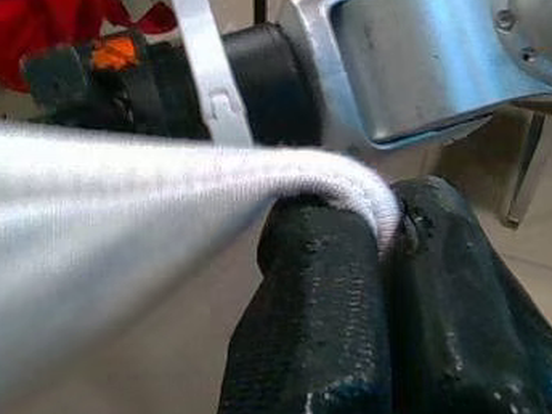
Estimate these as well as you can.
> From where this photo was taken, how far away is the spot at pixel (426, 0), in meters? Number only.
0.180
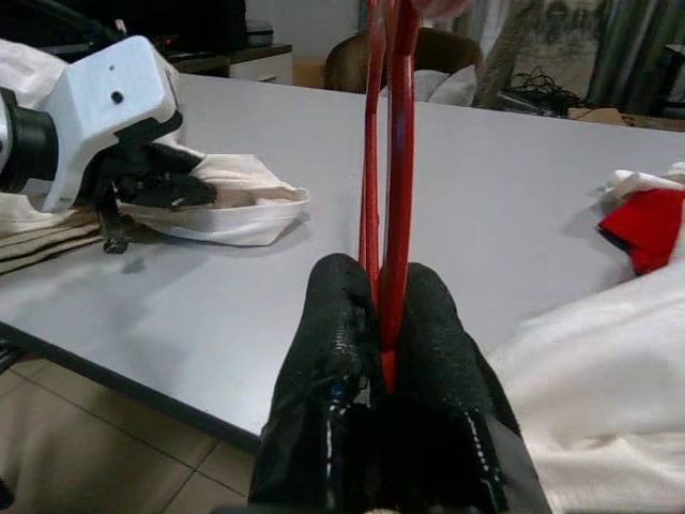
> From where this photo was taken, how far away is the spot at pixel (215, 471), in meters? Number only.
0.889
